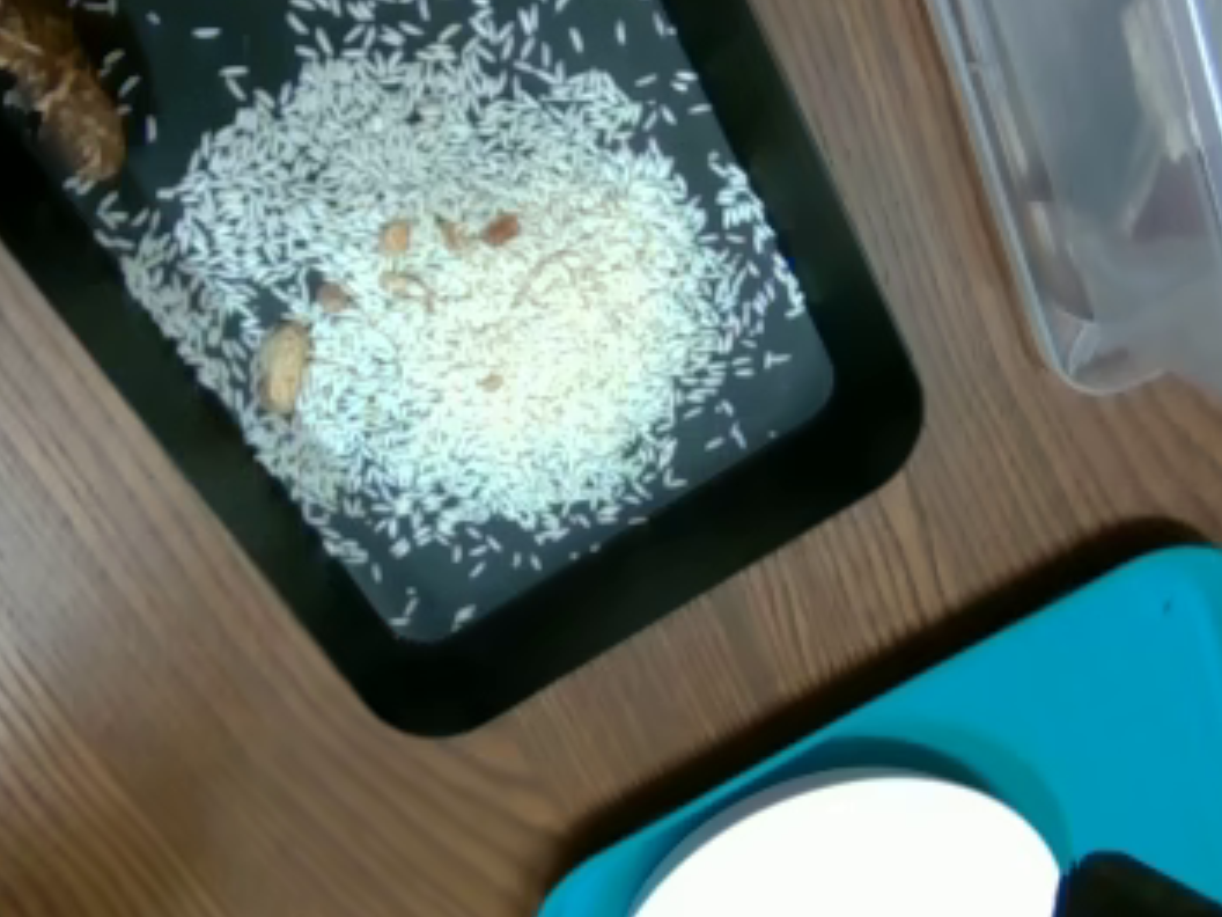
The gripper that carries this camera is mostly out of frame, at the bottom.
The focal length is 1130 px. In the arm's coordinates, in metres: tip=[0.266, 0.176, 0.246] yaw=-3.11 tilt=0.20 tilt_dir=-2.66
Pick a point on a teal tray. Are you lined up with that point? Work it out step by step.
Teal tray: pixel (1116, 713)
Spot straight below the gripper: (368, 304)
Offset right in the image ≈ 0.279 m
Offset up in the image ≈ -0.166 m
Image right, in the arm's axes = (cos(yaw), sin(yaw)) = (cos(-3.11), sin(-3.11)) = (-1.000, -0.032)
Image up, in the arm's axes = (-sin(yaw), cos(yaw)) = (0.032, -1.000)
Move = offset right × image right + offset up × image up = 0.279 × (-1.000, -0.032) + (-0.166) × (0.032, -1.000) = (-0.284, 0.157) m
Goal = tip + move = (0.266, 0.176) + (-0.284, 0.157) = (-0.018, 0.333) m
Length of the move = √((-0.284)² + 0.157²) = 0.325 m
Lined up (within 0.02 m)? 0.325 ≥ 0.02, so no
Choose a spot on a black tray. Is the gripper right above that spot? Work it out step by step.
Black tray: pixel (442, 686)
Spot straight below the gripper: (368, 304)
Offset right in the image ≈ 0.019 m
Offset up in the image ≈ -0.123 m
Image right, in the arm's axes = (cos(yaw), sin(yaw)) = (cos(-3.11), sin(-3.11)) = (-1.000, -0.032)
Image up, in the arm's axes = (-sin(yaw), cos(yaw)) = (0.032, -1.000)
Move = offset right × image right + offset up × image up = 0.019 × (-1.000, -0.032) + (-0.123) × (0.032, -1.000) = (-0.023, 0.122) m
Goal = tip + move = (0.266, 0.176) + (-0.023, 0.122) = (0.243, 0.298) m
Length of the move = √((-0.023)² + 0.122²) = 0.124 m
Lined up (within 0.02 m)? 0.124 ≥ 0.02, so no
